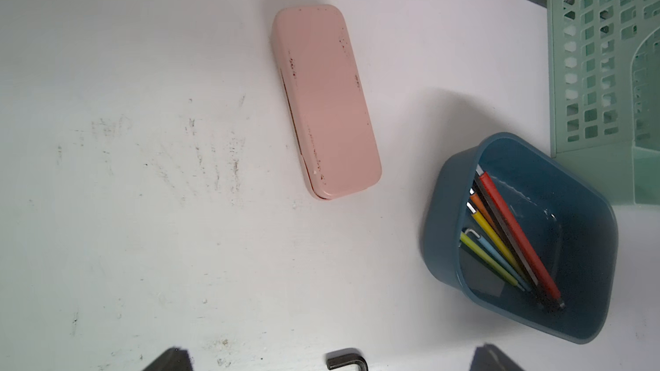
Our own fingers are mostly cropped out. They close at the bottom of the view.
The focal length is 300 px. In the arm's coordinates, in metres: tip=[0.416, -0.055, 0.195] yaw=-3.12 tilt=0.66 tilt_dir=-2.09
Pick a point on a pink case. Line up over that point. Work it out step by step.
Pink case: at (313, 50)
Where the gripper would land: (256, 269)
Gap right in the picture ≈ 0.042 m
Gap up in the picture ≈ 0.182 m
Picture right, in the arm's axes = (cos(yaw), sin(yaw)) = (cos(-3.12), sin(-3.12)) = (-1.000, -0.022)
Picture up, in the arm's axes = (-sin(yaw), cos(yaw)) = (0.022, -1.000)
Move = gap right × picture right + gap up × picture up = 0.042 × (-1.000, -0.022) + 0.182 × (0.022, -1.000) = (-0.038, -0.183) m
Goal = tip + move = (0.416, -0.055) + (-0.038, -0.183) = (0.378, -0.238) m
Length of the move = √((-0.038)² + (-0.183)²) = 0.187 m
Already lined up (within 0.02 m)? 0.187 ≥ 0.02, so no
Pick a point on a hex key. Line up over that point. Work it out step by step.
Hex key: at (351, 358)
Where the gripper would land: (256, 269)
Gap right in the picture ≈ 0.092 m
Gap up in the picture ≈ -0.085 m
Picture right, in the arm's axes = (cos(yaw), sin(yaw)) = (cos(-3.12), sin(-3.12)) = (-1.000, -0.022)
Picture up, in the arm's axes = (-sin(yaw), cos(yaw)) = (0.022, -1.000)
Move = gap right × picture right + gap up × picture up = 0.092 × (-1.000, -0.022) + (-0.085) × (0.022, -1.000) = (-0.094, 0.083) m
Goal = tip + move = (0.416, -0.055) + (-0.094, 0.083) = (0.322, 0.028) m
Length of the move = √((-0.094)² + 0.083²) = 0.125 m
Already lined up (within 0.02 m)? 0.125 ≥ 0.02, so no
